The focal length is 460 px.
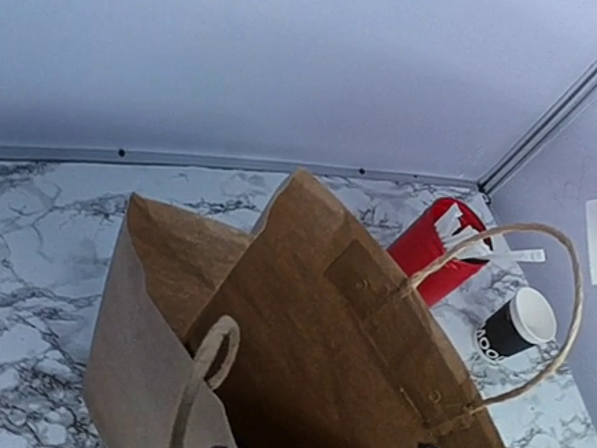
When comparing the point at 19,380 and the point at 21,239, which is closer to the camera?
the point at 19,380

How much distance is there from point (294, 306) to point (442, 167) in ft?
2.269

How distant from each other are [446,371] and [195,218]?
5.82 inches

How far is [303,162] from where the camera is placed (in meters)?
0.760

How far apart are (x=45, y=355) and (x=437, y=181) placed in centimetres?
73.8

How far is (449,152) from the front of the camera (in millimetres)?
856

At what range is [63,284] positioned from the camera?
46.1 cm

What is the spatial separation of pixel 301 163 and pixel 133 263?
1.900 feet

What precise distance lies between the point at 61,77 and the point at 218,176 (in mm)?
259

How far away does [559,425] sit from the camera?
2.070 feet

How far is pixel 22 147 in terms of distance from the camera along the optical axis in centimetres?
54.0

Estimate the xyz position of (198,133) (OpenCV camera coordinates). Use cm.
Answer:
(-14.3, -12.8, 64.0)

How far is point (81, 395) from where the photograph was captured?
0.402 metres

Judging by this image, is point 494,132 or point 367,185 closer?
point 367,185

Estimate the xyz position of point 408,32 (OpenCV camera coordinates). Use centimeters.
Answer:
(14.8, -26.2, 58.2)

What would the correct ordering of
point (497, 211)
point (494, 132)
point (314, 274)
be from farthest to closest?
point (497, 211) > point (494, 132) > point (314, 274)

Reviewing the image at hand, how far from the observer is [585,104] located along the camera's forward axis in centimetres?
77.3

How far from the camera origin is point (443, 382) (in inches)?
8.90

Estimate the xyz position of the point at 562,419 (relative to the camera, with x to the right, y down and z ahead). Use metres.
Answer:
(0.438, 0.330, 0.641)

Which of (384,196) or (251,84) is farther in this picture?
(384,196)

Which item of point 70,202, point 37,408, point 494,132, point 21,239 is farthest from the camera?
point 494,132

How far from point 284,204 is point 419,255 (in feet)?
1.105

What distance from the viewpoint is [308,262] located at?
0.277 m
